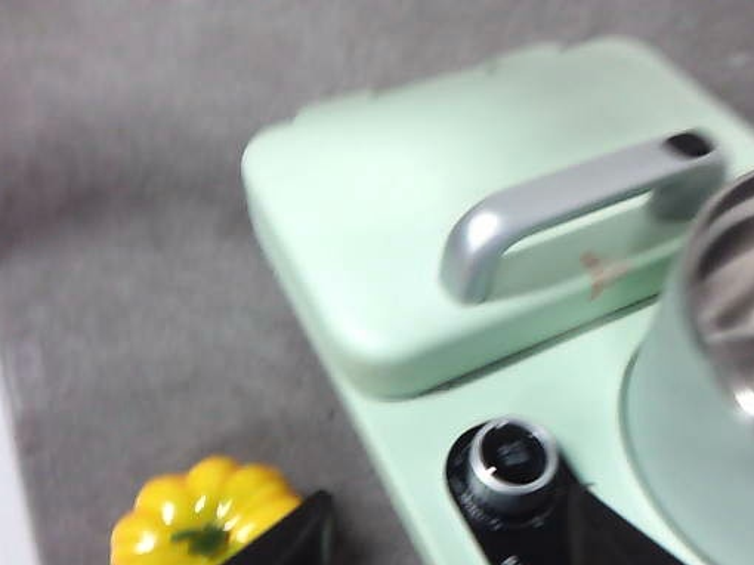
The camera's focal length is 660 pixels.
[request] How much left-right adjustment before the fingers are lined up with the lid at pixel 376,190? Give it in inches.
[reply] Left: 1.4 inches.
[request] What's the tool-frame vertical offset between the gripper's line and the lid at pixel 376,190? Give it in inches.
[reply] Up: 1.1 inches.
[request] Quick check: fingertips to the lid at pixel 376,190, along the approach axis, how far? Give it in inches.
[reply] 8.6 inches.
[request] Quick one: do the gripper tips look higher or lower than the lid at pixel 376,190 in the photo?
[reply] Lower.
